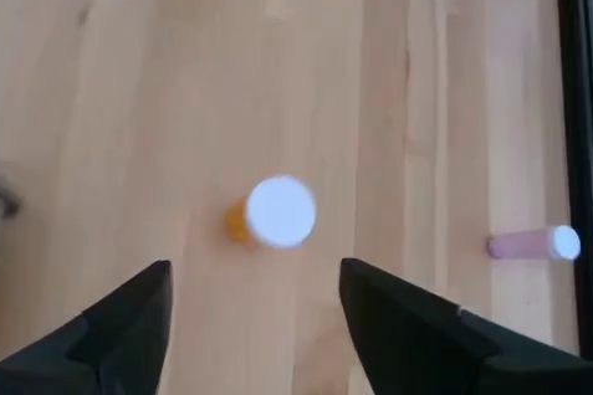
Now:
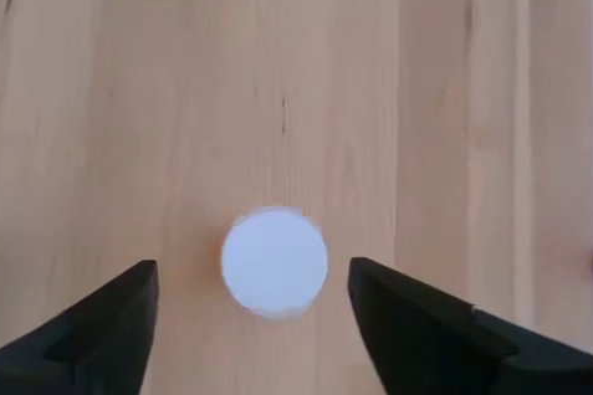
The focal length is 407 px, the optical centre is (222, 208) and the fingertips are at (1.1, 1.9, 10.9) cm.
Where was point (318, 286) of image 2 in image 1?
[307, 233]
